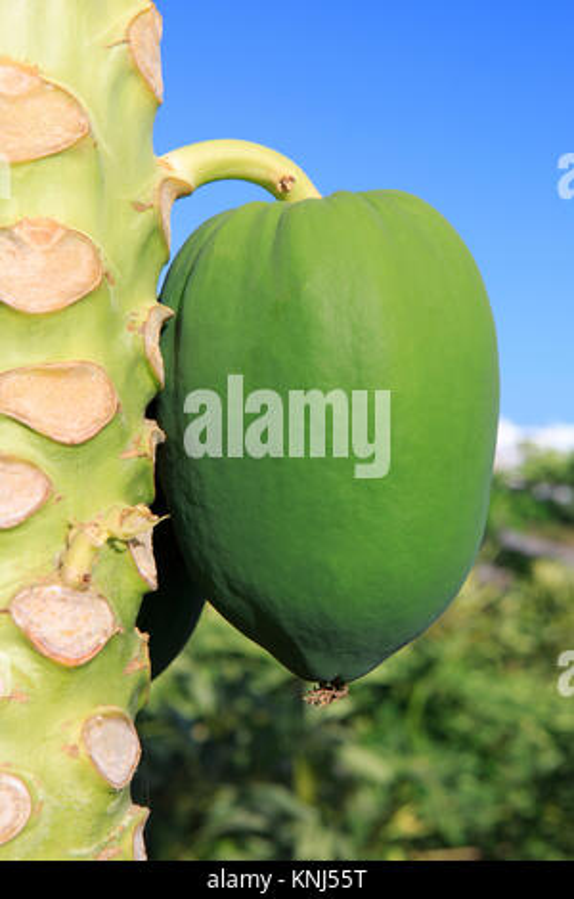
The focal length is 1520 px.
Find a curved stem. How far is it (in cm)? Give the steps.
Position in the image: (240, 167)
Endpoints: (161, 157), (314, 186)
Apparent size = √((314 − 161)² + (186 − 157)²) = 156 px
Real size ≈ 5.6 cm
Distance = focal length × real size / apparent size = 1520 × 5.6 / 156 = 54.6 cm
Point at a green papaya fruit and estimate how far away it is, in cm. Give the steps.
Position in the image: (328, 421)
Endpoints: (331, 196), (331, 685)
Apparent size = 685 − 196 = 489 px
Real size ≈ 16.1 cm
Distance = focal length × real size / apparent size = 1520 × 16.1 / 489 = 50.0 cm
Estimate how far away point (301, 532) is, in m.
0.49
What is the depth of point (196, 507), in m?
0.51
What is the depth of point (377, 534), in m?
0.49
